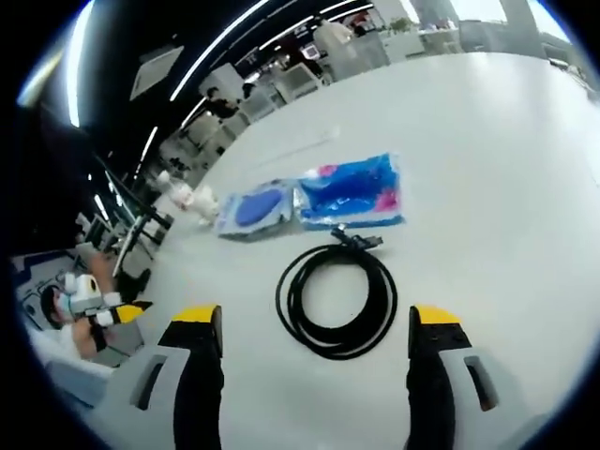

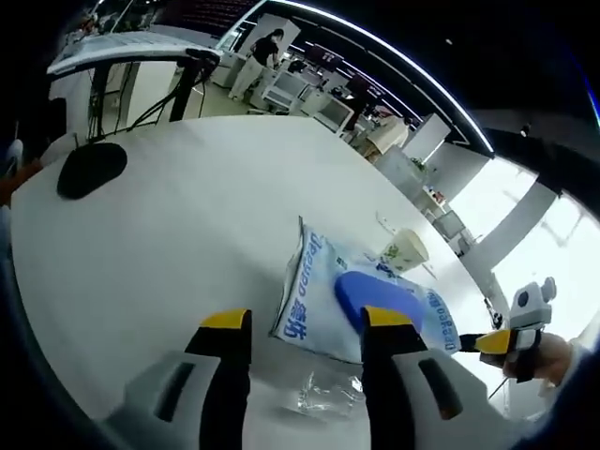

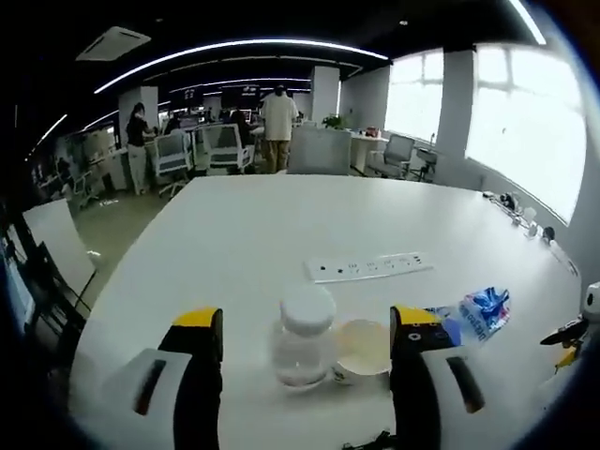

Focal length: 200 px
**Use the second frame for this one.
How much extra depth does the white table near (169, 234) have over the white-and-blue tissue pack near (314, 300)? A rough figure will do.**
1 inch.

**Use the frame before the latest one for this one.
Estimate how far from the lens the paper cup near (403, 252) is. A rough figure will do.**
11 inches.

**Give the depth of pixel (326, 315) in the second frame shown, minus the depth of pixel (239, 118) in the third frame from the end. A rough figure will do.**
-120 inches.

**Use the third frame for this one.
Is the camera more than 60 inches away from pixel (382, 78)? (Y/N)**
Y.

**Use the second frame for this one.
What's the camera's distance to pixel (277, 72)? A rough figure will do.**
85 inches.

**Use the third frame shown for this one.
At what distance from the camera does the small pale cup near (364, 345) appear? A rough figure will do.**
7 inches.

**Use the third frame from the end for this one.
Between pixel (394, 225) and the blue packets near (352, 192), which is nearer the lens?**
Pixel (394, 225).

